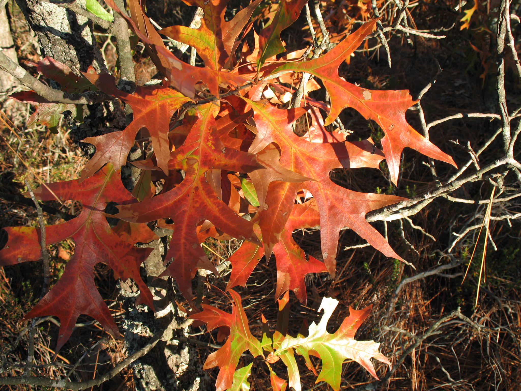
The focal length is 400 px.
> How far does the bare branch at (462, 116) sit from the red oak leaf at (195, 199)? [m] Reply in plain English.
Somewhere around 0.315 metres.
> Is the red oak leaf at (195, 199) more than 0.2 metres wide, edge to edge? Reply YES or NO.
NO
> Length of the red oak leaf at (195, 199)? [m] Reply in plain English.
Approximately 0.146 metres.
> What's the range from the camera to the bare branch at (462, 116)? [m] Reply in plain English.
The camera is 0.442 metres from the bare branch at (462, 116).
